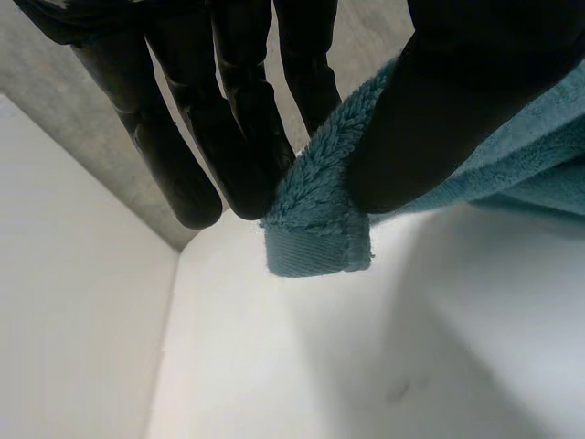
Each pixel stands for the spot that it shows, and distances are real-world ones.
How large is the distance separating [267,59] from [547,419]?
25.72 inches

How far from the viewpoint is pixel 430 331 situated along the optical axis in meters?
0.254

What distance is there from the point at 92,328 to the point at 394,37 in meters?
0.706

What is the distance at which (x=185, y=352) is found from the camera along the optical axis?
45.1cm

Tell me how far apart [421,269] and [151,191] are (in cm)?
57.9

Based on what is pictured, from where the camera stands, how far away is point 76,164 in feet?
2.105

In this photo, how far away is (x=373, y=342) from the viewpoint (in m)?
0.278

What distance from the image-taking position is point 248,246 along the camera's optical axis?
1.857 ft

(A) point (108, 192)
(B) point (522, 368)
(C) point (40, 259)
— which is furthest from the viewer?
(A) point (108, 192)

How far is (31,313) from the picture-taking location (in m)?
0.372

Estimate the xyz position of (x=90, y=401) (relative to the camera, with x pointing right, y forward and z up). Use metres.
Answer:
(-0.207, 0.361, -0.181)

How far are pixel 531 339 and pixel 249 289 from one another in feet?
1.056

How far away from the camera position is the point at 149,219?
0.730 meters

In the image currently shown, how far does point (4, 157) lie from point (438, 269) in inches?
22.34

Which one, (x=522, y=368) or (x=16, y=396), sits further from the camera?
(x=16, y=396)

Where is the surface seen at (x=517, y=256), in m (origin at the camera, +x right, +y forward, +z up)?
(0.159, 0.253, -0.024)

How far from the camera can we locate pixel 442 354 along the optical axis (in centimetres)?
23.7

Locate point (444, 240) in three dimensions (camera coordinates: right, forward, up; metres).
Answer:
(0.130, 0.307, -0.015)

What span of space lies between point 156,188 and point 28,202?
0.256 metres

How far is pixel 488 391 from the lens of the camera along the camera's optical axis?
205 millimetres

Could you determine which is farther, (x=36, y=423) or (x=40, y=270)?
(x=40, y=270)

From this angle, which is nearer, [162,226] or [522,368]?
[522,368]

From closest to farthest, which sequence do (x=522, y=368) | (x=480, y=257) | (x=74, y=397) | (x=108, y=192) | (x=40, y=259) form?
1. (x=522, y=368)
2. (x=480, y=257)
3. (x=74, y=397)
4. (x=40, y=259)
5. (x=108, y=192)
